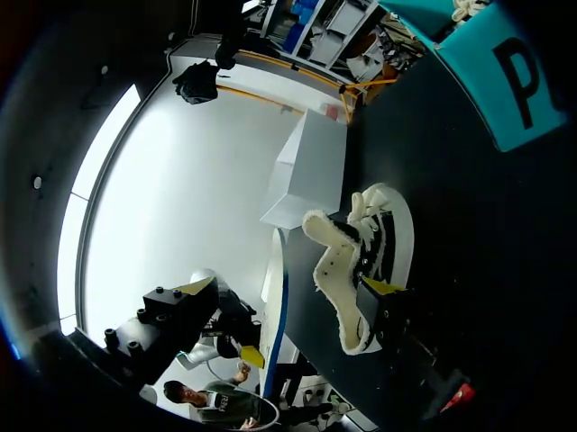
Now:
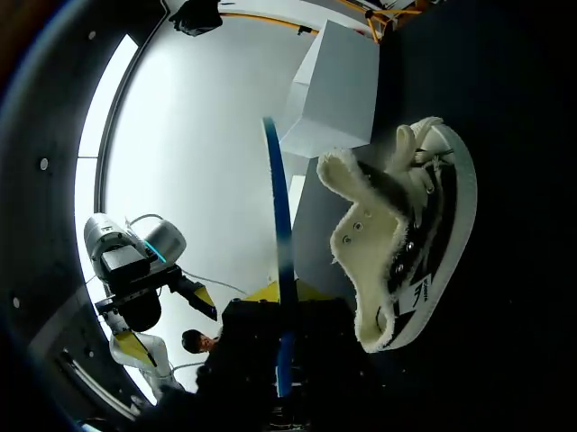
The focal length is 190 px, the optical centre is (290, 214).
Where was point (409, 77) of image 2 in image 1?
[367, 154]
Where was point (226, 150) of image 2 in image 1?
[211, 221]
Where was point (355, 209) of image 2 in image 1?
[329, 251]
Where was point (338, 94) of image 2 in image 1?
[314, 173]
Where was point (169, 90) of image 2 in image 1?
[162, 153]
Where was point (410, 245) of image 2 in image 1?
[365, 261]
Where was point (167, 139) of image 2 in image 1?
[156, 201]
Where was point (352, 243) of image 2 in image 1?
[329, 275]
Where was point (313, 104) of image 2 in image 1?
[296, 182]
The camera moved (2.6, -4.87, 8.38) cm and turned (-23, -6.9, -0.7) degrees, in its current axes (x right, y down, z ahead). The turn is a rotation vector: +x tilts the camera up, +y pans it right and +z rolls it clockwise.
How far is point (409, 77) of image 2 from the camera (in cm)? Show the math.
In image 1: (367, 154)
Lens distortion: too large to triangulate
Depth by eye ≈ 20.6 cm
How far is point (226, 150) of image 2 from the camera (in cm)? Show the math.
In image 1: (211, 221)
Lens distortion: small
With the camera's turn undone = (211, 221) rotated by (23, 6.9, 0.7) degrees = (233, 142)
Parallax in y = 142 − 150 = -8 px, too small to triangulate
Depth by eye ≈ 141.3 cm
